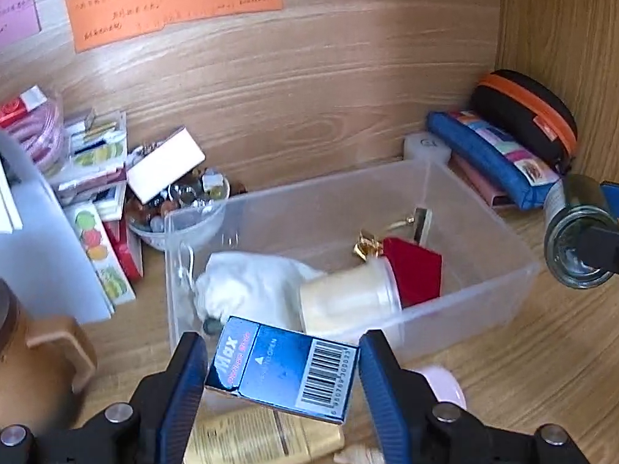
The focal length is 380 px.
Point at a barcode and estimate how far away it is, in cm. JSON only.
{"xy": [324, 376], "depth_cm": 11.4}
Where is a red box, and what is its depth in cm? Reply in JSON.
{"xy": [416, 267], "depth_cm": 31.9}
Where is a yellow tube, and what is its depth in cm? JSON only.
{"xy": [260, 441], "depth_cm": 20.9}
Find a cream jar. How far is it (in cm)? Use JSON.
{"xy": [346, 301], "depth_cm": 24.3}
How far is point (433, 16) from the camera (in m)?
0.372
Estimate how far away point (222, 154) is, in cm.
40.8
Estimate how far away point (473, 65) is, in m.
0.430
